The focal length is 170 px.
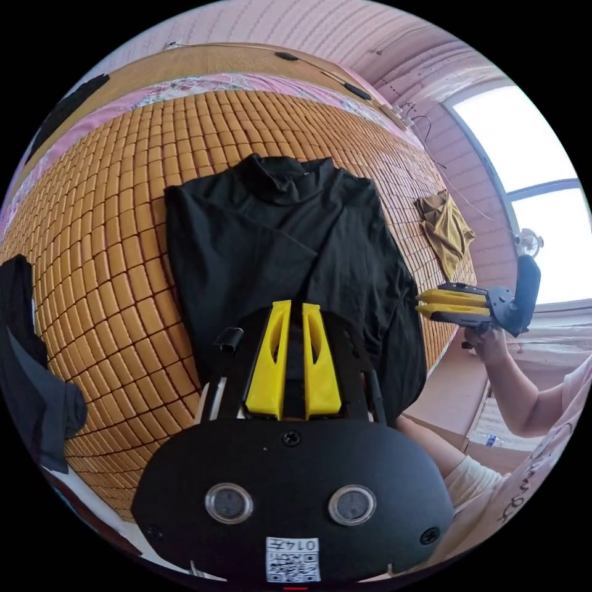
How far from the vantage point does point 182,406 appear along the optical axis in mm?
154

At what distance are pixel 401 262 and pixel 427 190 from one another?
1.580 ft

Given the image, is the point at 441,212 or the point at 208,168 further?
the point at 441,212

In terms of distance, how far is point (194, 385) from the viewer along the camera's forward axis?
0.164m

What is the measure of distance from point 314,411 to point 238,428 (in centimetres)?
2.9

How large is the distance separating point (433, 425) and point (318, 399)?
1353 millimetres

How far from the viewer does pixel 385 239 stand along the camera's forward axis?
30.8 centimetres

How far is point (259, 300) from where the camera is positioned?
19.9 cm

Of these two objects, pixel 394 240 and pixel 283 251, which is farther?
pixel 394 240

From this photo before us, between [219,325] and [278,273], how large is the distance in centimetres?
9.3

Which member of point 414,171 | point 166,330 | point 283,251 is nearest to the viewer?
point 166,330

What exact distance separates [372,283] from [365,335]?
0.298 feet

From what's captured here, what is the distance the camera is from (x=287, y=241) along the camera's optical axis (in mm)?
218

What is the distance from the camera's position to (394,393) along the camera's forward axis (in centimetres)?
29.9

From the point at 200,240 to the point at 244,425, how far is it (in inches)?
7.09

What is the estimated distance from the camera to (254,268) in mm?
198

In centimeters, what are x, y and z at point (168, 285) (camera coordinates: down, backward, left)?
(-1.8, -16.0, 14.4)

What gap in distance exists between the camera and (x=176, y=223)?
0.151m

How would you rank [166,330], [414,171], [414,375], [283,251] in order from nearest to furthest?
[166,330] < [283,251] < [414,375] < [414,171]

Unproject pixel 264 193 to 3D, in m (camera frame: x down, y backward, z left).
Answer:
(-0.146, -0.203, 0.045)

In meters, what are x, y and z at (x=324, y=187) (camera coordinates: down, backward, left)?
(-0.190, -0.251, -0.043)

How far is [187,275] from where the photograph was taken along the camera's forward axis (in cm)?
15.9

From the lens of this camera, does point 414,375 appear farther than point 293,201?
Yes
